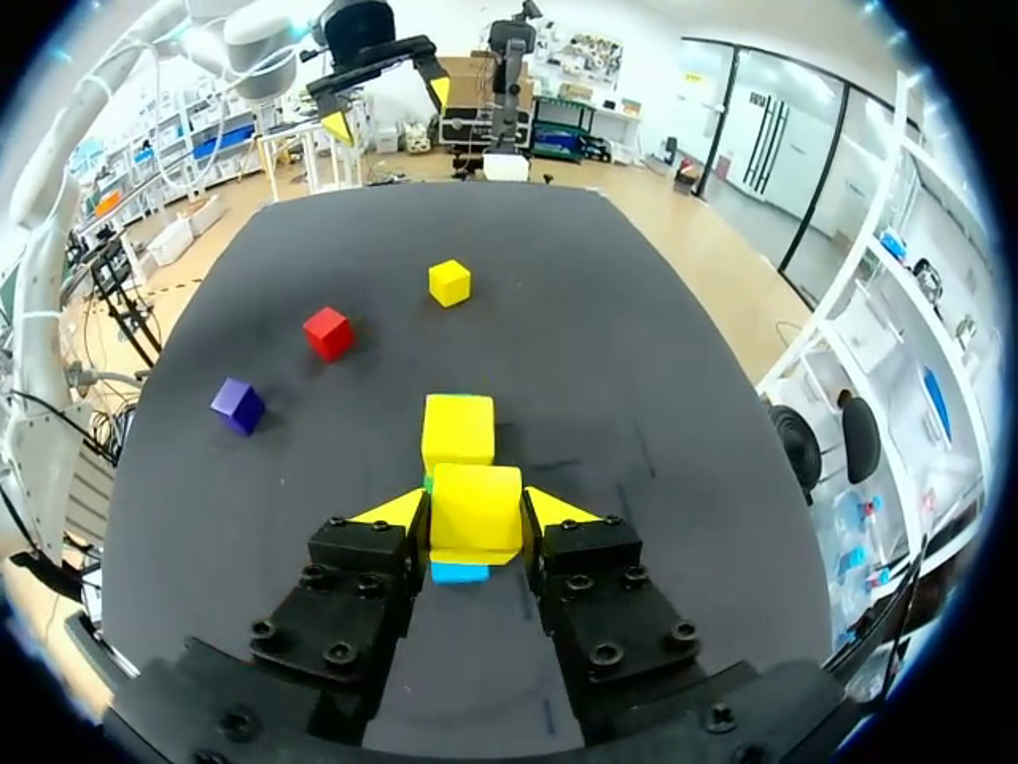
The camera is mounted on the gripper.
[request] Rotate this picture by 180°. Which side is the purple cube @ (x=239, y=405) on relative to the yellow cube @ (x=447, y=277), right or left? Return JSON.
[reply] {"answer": "right"}
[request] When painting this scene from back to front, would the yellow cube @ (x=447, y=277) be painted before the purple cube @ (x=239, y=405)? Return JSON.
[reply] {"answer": "yes"}
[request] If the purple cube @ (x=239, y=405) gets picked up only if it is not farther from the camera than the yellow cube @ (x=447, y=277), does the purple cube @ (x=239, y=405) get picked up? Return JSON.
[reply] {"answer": "yes"}
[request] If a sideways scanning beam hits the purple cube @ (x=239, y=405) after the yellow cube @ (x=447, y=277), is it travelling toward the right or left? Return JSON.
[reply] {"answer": "left"}
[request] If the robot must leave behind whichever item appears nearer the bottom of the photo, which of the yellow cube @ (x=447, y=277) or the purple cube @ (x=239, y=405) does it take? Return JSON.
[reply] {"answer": "the yellow cube"}
